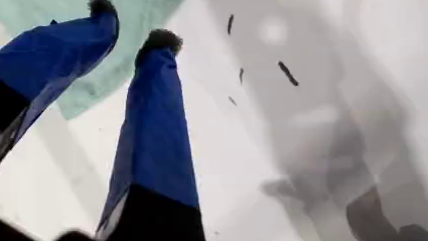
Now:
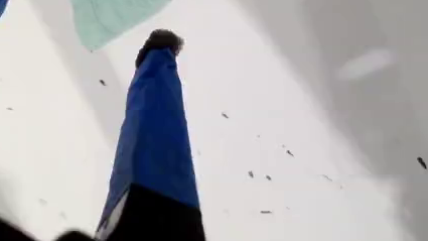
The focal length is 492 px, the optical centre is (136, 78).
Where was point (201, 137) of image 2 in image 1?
[99, 108]
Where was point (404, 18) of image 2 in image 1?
out of view
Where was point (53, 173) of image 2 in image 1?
[1, 172]
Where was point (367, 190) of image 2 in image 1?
[211, 126]
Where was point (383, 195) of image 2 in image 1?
[221, 127]
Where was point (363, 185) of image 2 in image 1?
[207, 122]
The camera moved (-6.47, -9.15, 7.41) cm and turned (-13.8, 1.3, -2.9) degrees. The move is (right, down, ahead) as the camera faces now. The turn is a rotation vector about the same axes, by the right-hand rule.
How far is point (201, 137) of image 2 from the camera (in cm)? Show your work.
In image 1: (99, 108)
Lens distortion: small
With the camera's turn undone = (99, 108) rotated by (13.8, -1.3, 2.9) degrees = (89, -14)
Parallax in y = -14 - 137 = -151 px
Pixels from centre = -14 - 78 = -92 px
Depth = (focal length * move down - pixels from centre * move ahead) / parallax = (492 * (-9.15) - (-92) * 7.41) / (-151) = (-4501.8 - (-681.72)) / (-151) = -3820.08 / (-151) = 25.3 cm
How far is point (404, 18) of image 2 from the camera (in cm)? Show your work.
In image 1: out of view, so can't triangulate
Estimated depth ≈ 17.6 cm
